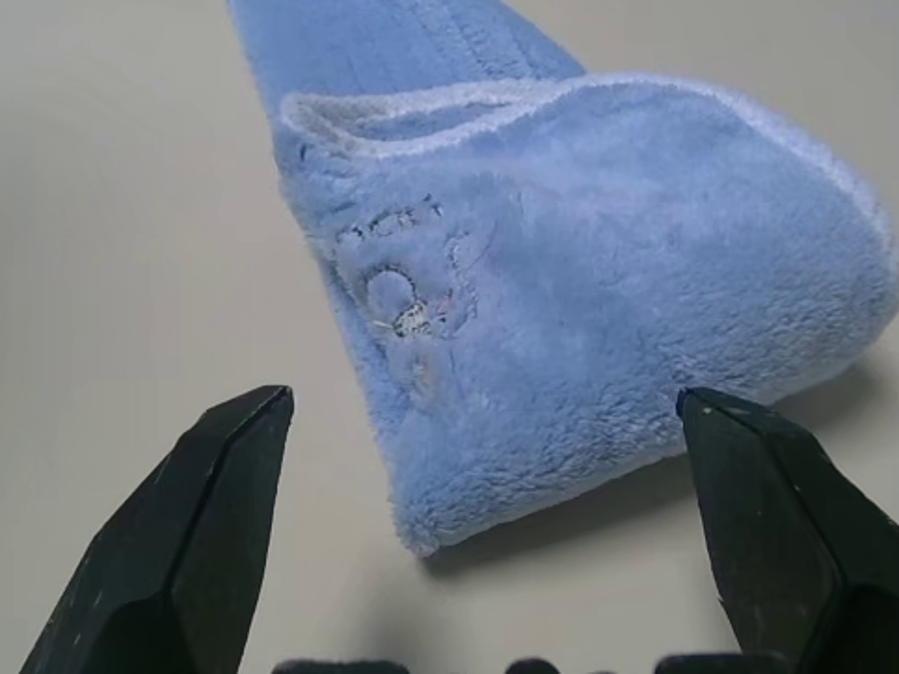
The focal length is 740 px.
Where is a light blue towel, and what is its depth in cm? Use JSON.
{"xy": [557, 246], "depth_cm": 11.7}
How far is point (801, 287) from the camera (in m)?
0.110
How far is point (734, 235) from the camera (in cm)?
11.2
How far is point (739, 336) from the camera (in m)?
0.109
